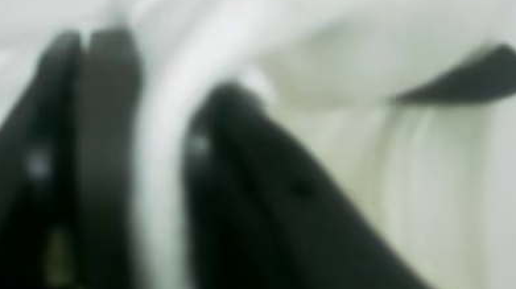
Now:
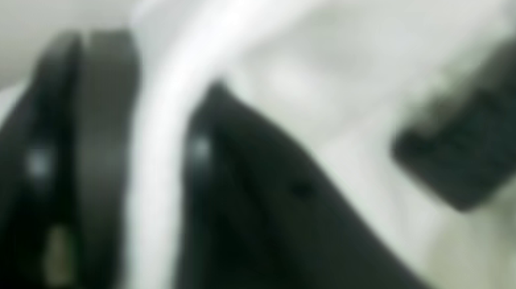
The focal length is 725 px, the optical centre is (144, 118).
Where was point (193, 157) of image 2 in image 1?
moved
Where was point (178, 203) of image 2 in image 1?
moved
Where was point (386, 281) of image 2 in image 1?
on the gripper
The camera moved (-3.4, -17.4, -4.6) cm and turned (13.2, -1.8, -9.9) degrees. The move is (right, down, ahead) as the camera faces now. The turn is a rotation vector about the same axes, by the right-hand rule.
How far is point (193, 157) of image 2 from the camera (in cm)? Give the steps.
Same point in image 1: it moved, so can't triangulate
Estimated depth: about 9.8 cm
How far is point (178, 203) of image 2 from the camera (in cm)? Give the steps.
Same point in image 1: it moved, so can't triangulate
Estimated depth: about 9.9 cm
